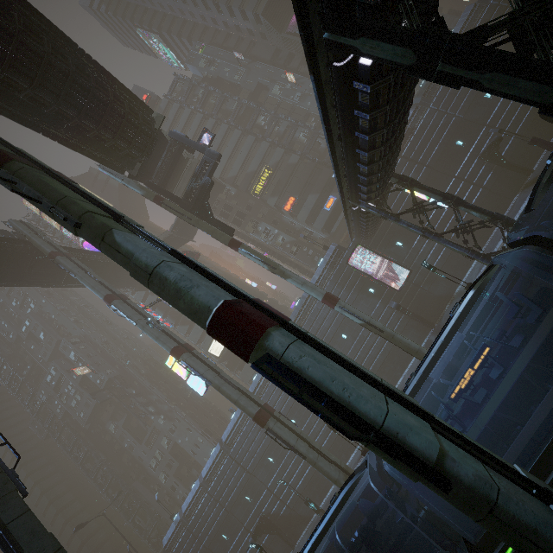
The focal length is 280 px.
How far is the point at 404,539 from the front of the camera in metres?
8.19

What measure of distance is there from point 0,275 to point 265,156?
127 feet

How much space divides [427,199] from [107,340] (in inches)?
2893

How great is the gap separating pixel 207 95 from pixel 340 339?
50.9 m

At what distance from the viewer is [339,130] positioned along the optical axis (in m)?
11.0

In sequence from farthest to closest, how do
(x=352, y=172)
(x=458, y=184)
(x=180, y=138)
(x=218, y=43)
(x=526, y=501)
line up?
(x=218, y=43), (x=458, y=184), (x=180, y=138), (x=352, y=172), (x=526, y=501)

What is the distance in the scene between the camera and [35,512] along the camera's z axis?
64.1 m

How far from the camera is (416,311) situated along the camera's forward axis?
3019cm

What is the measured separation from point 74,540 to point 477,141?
101627 mm

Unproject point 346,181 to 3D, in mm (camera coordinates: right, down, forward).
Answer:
(4257, -5790, 16922)

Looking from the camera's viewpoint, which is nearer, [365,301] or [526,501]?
[526,501]

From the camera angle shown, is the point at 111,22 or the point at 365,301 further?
the point at 111,22

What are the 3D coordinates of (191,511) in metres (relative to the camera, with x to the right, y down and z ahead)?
(-11.42, 31.59, 37.09)

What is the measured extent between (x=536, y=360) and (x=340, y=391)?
8984mm

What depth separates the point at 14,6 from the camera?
45.4 ft

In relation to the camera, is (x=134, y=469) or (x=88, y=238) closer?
(x=88, y=238)

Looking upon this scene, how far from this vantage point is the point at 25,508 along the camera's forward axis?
9.55m

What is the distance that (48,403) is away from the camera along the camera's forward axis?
60812 millimetres

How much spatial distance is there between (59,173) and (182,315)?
153 feet

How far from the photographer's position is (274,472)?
111 ft

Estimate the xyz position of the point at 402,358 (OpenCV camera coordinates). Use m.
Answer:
(13.80, 8.96, 30.34)

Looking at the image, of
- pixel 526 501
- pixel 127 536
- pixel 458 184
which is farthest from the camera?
pixel 127 536

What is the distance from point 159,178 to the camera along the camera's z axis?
3089 centimetres
